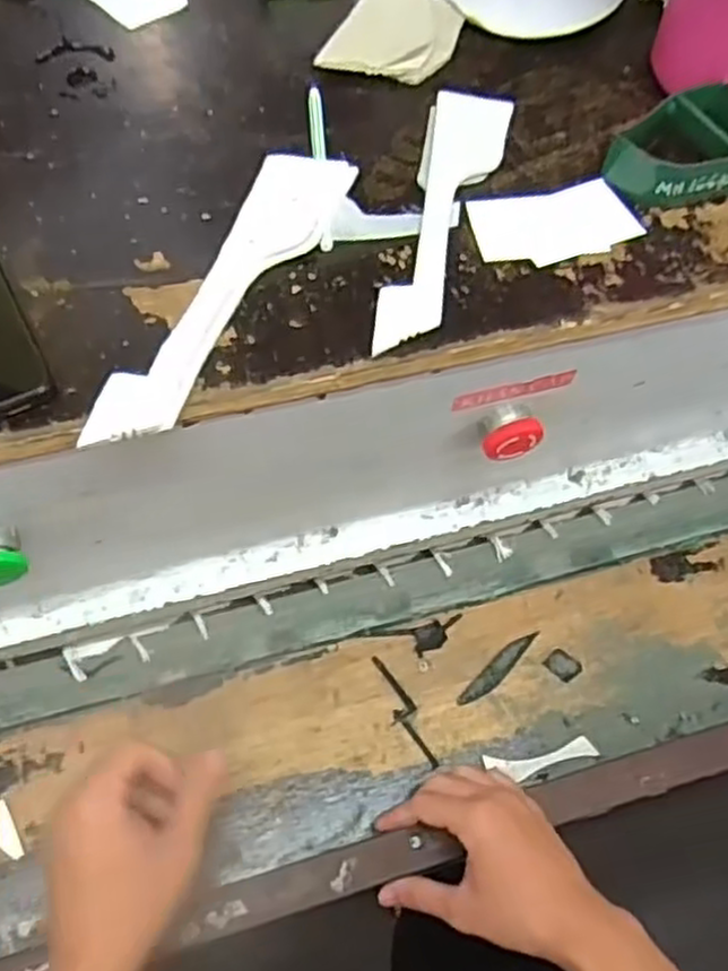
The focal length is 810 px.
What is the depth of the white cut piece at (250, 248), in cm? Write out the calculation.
Edge pixels: (322, 159), (124, 437)
Physical size ≈ 18.1 cm
Apparent size = √((322 − 124)² + (437 − 159)²) = 341 px
Distance from the camera = focal length × physical size / apparent size = 810 × 18.1 / 341 = 43.0 cm
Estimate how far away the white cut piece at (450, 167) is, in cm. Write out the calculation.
Edge pixels: (472, 94), (398, 345)
Physical size ≈ 15.2 cm
Apparent size = √((472 − 398)² + (345 − 94)²) = 262 px
Distance from the camera = focal length × physical size / apparent size = 810 × 15.2 / 262 = 47.0 cm
